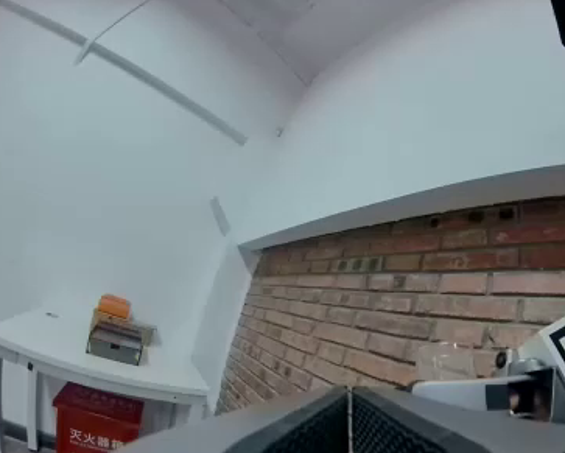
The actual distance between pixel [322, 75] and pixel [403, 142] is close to 172 centimetres.
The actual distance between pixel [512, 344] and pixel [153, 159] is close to 173 centimetres.
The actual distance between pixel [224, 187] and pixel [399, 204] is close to 109 centimetres.
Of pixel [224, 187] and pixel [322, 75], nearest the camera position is pixel [224, 187].
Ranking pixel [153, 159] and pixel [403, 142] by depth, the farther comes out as pixel [153, 159].
